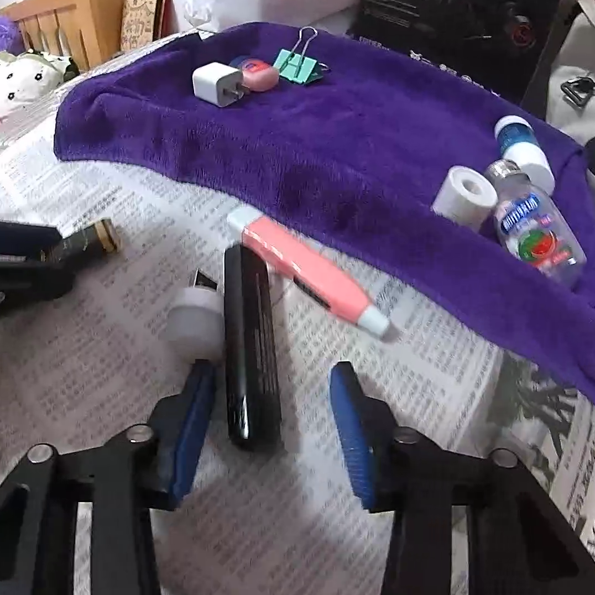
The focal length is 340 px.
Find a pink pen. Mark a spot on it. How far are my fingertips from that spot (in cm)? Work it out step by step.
Where the fingertips would meet: at (276, 377), depth: about 12.9 cm
Pink pen: at (316, 275), depth: about 13.7 cm
Forward = object depth - fingertip depth = 13.7 - 12.9 = 0.8 cm
Right of the fingertips: about 1.6 cm
Down from the fingertips: about -4.0 cm
Straight-line distance = sqrt(forward^2 + right^2 + down^2) = sqrt(0.8^2 + 1.6^2 + (-4.0)^2) = 4.4 cm
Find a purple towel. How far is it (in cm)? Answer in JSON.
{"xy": [335, 147], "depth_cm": 19.8}
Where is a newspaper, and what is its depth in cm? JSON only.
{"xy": [270, 539], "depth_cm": 9.1}
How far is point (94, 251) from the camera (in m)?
0.149
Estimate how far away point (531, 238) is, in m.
0.134
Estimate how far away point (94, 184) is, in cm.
18.5
